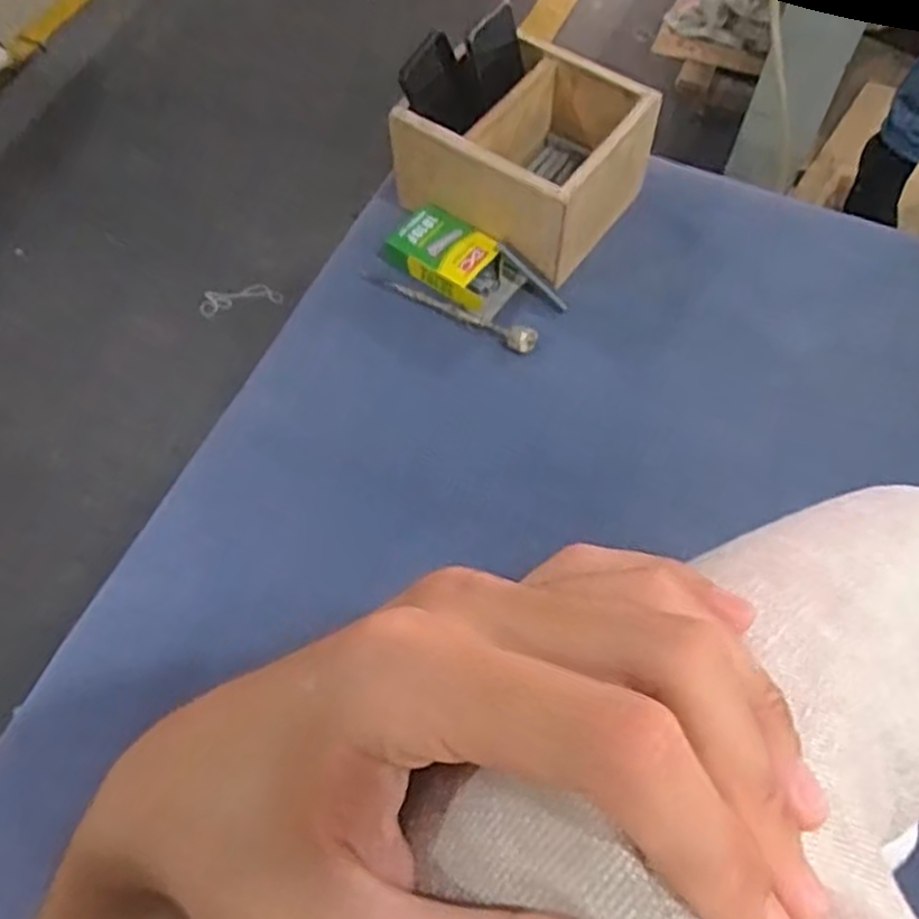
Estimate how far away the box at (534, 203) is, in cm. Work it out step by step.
Opposite edges: (400, 100), (620, 216)
Real size ~ 27.3 cm
Size in the image = sqrt((620 - 400)**2 + (216 - 100)**2) = 249 px
Focal length ~ 810 px
Distance from the camera = focal length * real size / size in the image = 810 * 27.3 / 249 = 88.8 cm
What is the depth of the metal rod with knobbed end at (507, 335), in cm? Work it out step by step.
Opposite edges: (368, 278), (537, 338)
Real size ~ 19.2 cm
Size in the image = sqrt((537 - 368)**2 + (338 - 278)**2) = 179 px
Distance from the camera = focal length * real size / size in the image = 810 * 19.2 / 179 = 86.9 cm
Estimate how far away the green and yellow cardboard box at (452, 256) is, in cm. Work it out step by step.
Opposite edges: (399, 225), (512, 296)
Real size ~ 14.4 cm
Size in the image = sqrt((512 - 399)**2 + (296 - 225)**2) = 133 px
Distance from the camera = focal length * real size / size in the image = 810 * 14.4 / 133 = 87.7 cm
